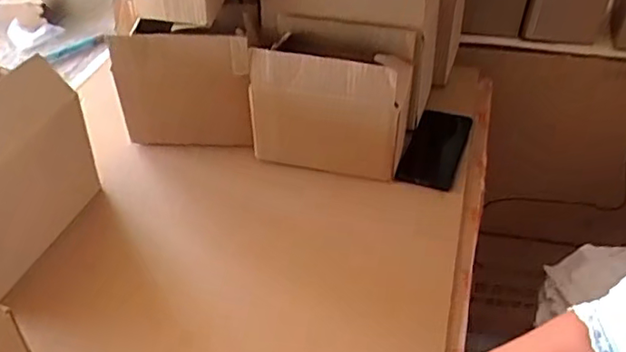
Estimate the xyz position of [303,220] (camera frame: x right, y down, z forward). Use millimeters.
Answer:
(-13, 59, 790)

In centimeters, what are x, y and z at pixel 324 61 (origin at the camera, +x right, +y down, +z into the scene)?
(1.4, -13.9, 71.3)

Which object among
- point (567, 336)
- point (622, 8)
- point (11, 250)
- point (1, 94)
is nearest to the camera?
point (567, 336)

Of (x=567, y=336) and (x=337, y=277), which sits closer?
(x=567, y=336)

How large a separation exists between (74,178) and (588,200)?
105.2 centimetres

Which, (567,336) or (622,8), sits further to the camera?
(622,8)

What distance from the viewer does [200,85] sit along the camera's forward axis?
804 millimetres

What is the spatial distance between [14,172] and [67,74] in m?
1.900

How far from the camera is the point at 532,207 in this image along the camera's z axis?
1.297 metres

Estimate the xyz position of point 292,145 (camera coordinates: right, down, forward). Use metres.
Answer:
(-0.029, -0.042, 0.817)

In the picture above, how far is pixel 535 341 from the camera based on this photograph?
1.384 feet

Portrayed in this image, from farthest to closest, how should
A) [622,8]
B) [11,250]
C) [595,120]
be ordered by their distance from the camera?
[595,120] → [622,8] → [11,250]

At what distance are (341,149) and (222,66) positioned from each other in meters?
0.195

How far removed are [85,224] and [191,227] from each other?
13.7cm

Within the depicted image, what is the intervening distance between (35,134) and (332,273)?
1.362ft

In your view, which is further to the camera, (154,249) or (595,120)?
(595,120)

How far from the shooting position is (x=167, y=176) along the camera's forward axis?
82.5 cm

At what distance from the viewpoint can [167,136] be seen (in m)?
0.868

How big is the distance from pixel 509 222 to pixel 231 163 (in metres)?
0.729

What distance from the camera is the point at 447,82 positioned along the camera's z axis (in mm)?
1044

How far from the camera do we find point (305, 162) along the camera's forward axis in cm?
82.8

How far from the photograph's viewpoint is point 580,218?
1317mm

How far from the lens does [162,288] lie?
68.3 cm
